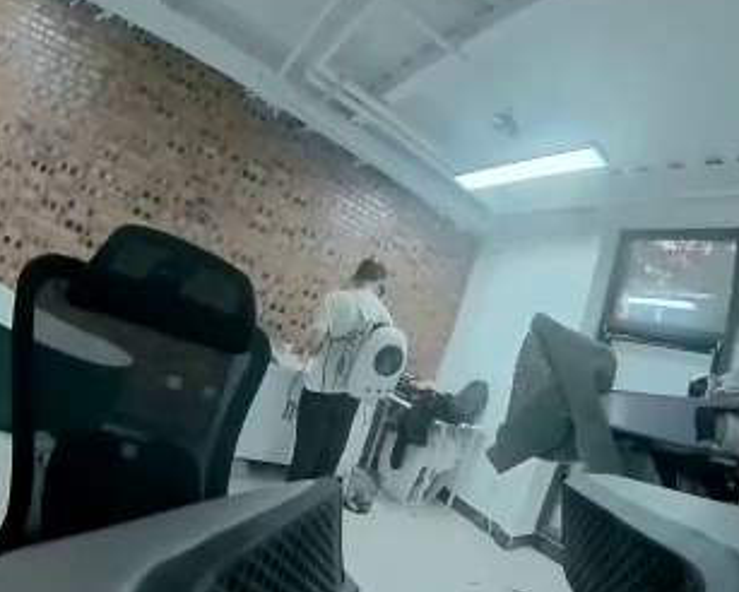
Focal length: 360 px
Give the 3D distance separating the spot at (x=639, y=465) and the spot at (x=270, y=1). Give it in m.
3.0 meters.

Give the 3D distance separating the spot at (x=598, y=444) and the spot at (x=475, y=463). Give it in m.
2.9 meters.

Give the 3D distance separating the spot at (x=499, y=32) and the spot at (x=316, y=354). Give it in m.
2.0 meters.

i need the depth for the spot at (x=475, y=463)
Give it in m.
2.7 meters.

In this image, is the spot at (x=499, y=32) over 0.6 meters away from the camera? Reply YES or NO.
YES.

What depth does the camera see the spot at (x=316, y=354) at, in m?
2.1 meters.

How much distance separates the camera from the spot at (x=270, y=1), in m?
2.1 meters.

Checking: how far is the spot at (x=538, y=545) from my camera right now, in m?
2.2 meters.

